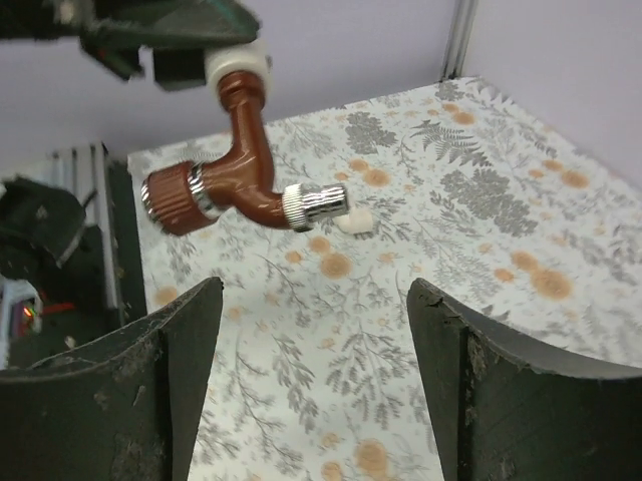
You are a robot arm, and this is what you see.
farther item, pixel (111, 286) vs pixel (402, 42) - pixel (402, 42)
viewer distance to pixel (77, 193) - 60.1 cm
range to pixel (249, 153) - 20.1 cm
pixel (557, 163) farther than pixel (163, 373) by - 52.9 cm
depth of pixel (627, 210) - 55.1 cm
